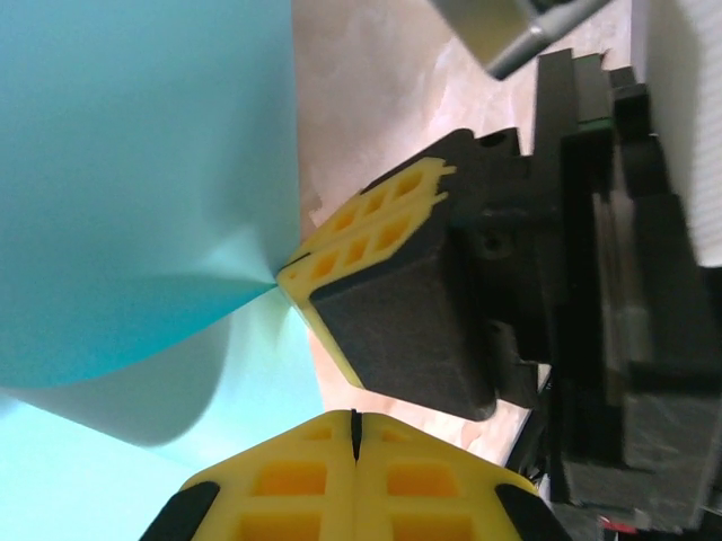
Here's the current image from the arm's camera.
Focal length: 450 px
Question: Is the pinched sheet near (135,169) out past 200 mm from the camera? (yes/no)
Answer: no

Question: In the actual world, the spot at (590,504) is how far from the spot at (117,152)?
Answer: 121 mm

Question: Depth of the spot at (146,124) from the viewer?
Answer: 104 mm

Question: Determine the distance from the spot at (31,495) to the pinched sheet near (135,169).
Answer: 78 mm

Question: With the spot at (690,513) as zero, what's the depth of the spot at (31,495)?
Answer: 30 mm

